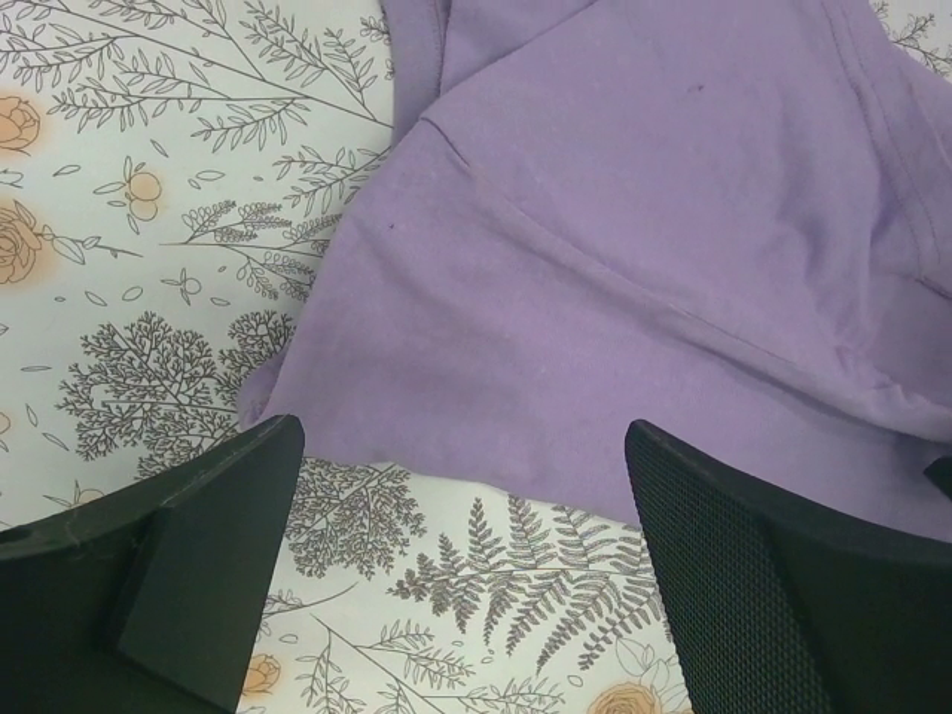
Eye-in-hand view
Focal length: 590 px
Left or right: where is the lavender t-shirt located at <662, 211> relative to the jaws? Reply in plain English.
The lavender t-shirt located at <662, 211>? right.
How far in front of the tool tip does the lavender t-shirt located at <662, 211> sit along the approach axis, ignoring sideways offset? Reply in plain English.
Roughly 4.7 inches ahead of the tips.
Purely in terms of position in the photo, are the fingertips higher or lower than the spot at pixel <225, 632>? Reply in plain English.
In the photo, the fingertips appear higher than the spot at pixel <225, 632>.
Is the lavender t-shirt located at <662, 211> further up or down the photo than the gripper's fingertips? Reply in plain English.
In the photo, the lavender t-shirt located at <662, 211> appears further up.
